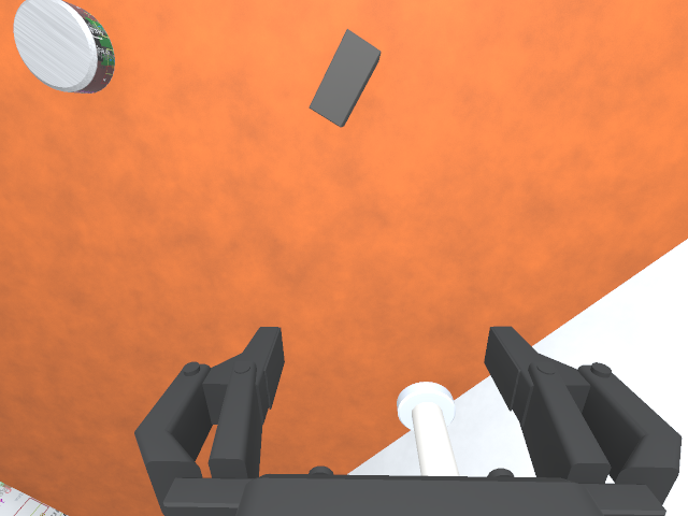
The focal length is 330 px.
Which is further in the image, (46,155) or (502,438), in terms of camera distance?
(502,438)

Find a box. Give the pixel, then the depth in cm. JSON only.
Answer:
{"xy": [345, 79], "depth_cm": 31.2}

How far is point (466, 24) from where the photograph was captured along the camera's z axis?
342 millimetres

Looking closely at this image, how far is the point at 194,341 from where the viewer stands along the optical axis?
51.7 cm

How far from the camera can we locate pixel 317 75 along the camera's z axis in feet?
1.207

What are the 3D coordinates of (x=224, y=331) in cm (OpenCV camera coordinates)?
(-18.2, 11.2, 50.7)

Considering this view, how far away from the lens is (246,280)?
0.471m

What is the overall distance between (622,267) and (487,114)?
0.271m

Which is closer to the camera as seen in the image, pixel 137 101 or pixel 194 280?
pixel 137 101

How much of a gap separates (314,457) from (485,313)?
15.74 inches

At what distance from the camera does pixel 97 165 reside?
1.378 feet

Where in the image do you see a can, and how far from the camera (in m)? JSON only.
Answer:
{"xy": [63, 46], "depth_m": 0.340}

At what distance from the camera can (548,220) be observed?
1.362 feet

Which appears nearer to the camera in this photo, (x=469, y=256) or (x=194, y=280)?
(x=469, y=256)

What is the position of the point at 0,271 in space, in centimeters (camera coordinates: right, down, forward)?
(-50.1, 2.0, 48.8)

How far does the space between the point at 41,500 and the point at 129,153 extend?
78.8 cm

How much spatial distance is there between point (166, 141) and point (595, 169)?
508 mm

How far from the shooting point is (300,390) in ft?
1.784

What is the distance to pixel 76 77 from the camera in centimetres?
35.0
